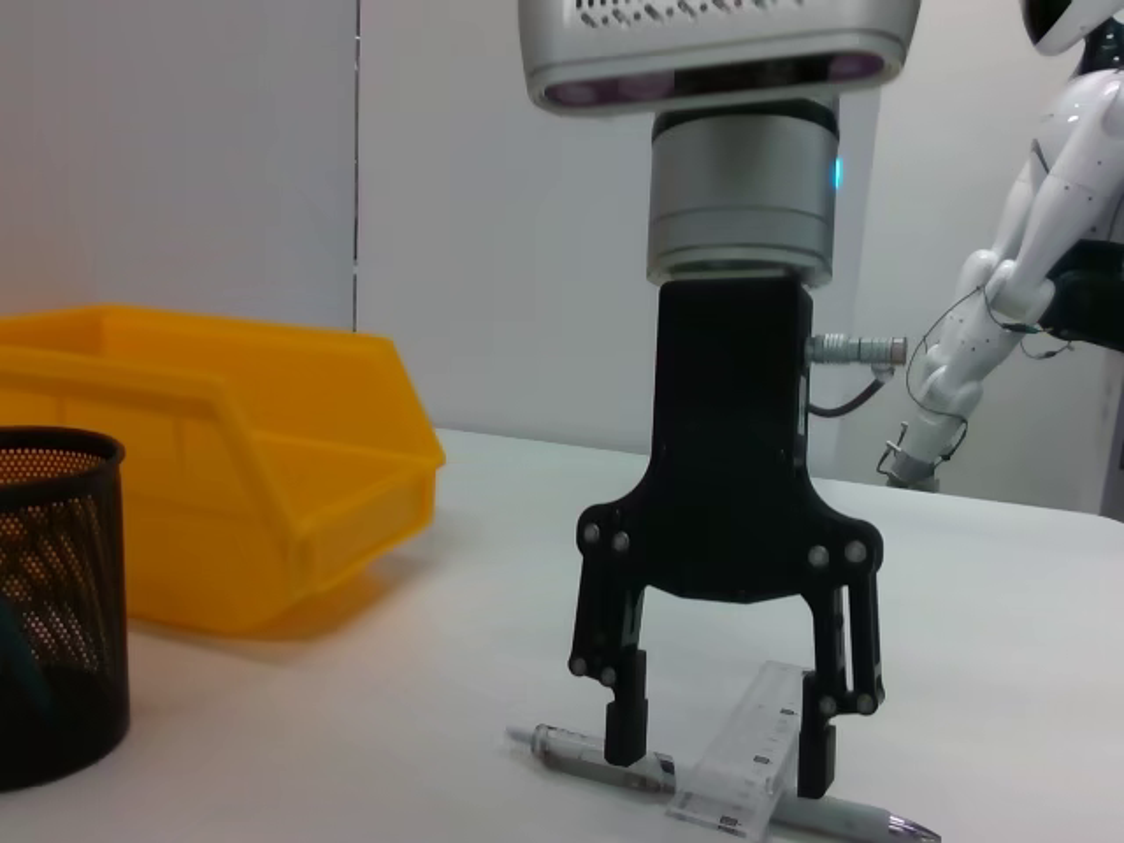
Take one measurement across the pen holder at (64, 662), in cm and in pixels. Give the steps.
Real size ≈ 12.3 cm
Opposite edges: (64, 431), (64, 775)
Size in pixels = 775 - 431 = 344 px
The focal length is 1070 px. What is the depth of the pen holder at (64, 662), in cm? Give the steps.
Distance = focal length × real size / size in pixels = 1070 × 12.3 / 344 = 38.3 cm
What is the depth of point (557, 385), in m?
0.865
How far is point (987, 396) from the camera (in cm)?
246.2
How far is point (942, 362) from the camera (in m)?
1.896
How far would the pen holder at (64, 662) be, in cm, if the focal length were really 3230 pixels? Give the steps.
Distance = focal length × real size / size in pixels = 3230 × 12.3 / 344 = 115.5 cm
